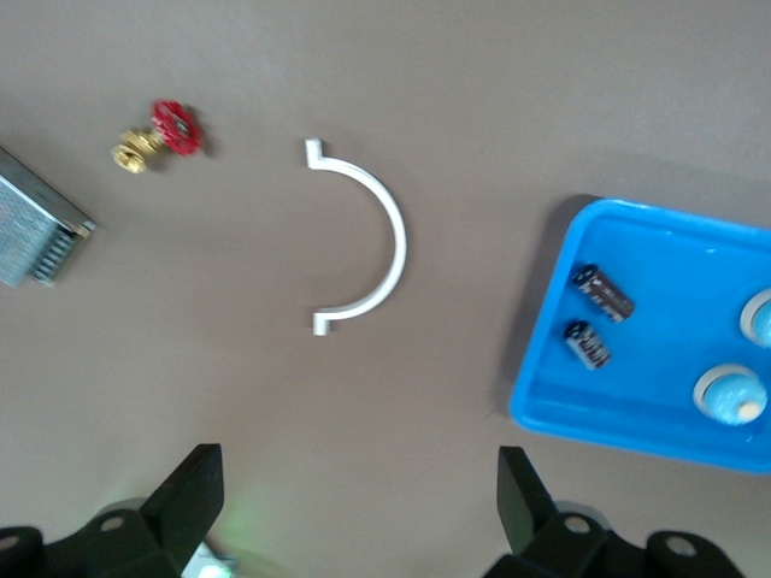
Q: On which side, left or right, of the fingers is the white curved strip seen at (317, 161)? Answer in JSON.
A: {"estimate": "left"}
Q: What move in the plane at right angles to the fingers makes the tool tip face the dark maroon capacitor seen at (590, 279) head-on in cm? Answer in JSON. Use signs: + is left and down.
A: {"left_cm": -20.7, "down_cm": -5.0}
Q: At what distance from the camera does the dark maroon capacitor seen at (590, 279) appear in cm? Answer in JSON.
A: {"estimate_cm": 45.4}
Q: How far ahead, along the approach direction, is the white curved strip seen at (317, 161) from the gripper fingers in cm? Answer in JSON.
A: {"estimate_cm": 28.5}
